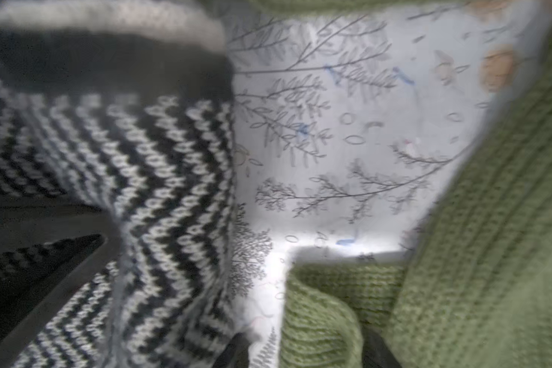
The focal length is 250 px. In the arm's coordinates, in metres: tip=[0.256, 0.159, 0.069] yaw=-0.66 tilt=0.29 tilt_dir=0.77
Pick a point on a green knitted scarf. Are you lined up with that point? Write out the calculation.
Green knitted scarf: at (470, 316)
Going straight down, the gripper lands at: (303, 294)
Gap right in the picture ≈ 0.087 m
Gap up in the picture ≈ -0.011 m
Picture right, in the arm's axes = (cos(yaw), sin(yaw)) = (cos(-0.66), sin(-0.66)) = (0.790, -0.613)
Picture up, in the arm's axes = (-sin(yaw), cos(yaw)) = (0.613, 0.790)
Move = gap right * picture right + gap up * picture up = 0.087 * (0.790, -0.613) + (-0.011) * (0.613, 0.790) = (0.062, -0.062) m
New position = tip + move = (0.256, 0.159) + (0.062, -0.062) = (0.318, 0.097) m
Distance to move = sqrt(0.062^2 + (-0.062)^2) = 0.088 m
Lined up (within 0.02 m)? 0.088 >= 0.02, so no
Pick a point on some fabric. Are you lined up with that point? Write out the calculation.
Fabric: at (89, 80)
Going straight down, the gripper lands at: (303, 294)
Gap right in the picture ≈ -0.061 m
Gap up in the picture ≈ 0.085 m
Picture right, in the arm's axes = (cos(yaw), sin(yaw)) = (cos(-0.66), sin(-0.66)) = (0.790, -0.613)
Picture up, in the arm's axes = (-sin(yaw), cos(yaw)) = (0.613, 0.790)
Move = gap right * picture right + gap up * picture up = -0.061 * (0.790, -0.613) + 0.085 * (0.613, 0.790) = (0.004, 0.105) m
New position = tip + move = (0.256, 0.159) + (0.004, 0.105) = (0.260, 0.264) m
Distance to move = sqrt(0.004^2 + 0.105^2) = 0.105 m
Lined up (within 0.02 m)? 0.105 >= 0.02, so no
